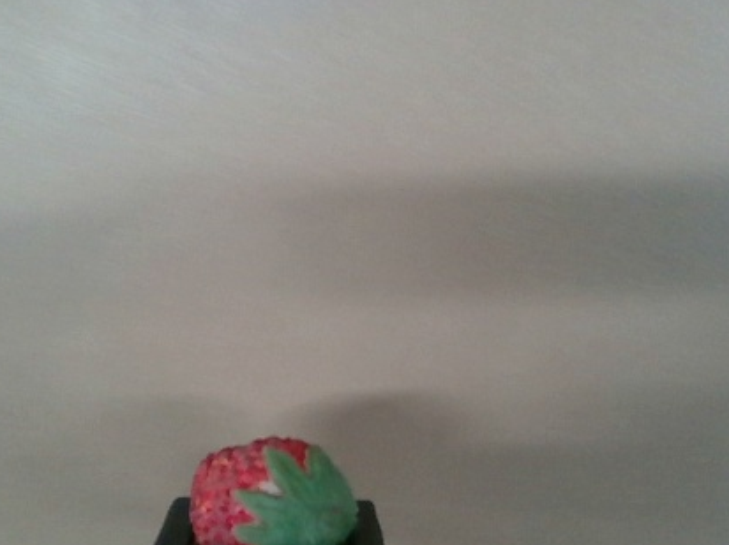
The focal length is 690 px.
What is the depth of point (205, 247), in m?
0.18
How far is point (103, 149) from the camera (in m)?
0.18
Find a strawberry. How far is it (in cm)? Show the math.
Pixel: (274, 510)
Edge pixels: (191, 517), (355, 517)
Apparent size = 355 - 191 = 164 px
Real size ~ 3.4 cm
Distance from the camera = focal length * real size / apparent size = 690 * 3.4 / 164 = 14.3 cm
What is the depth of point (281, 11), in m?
0.17
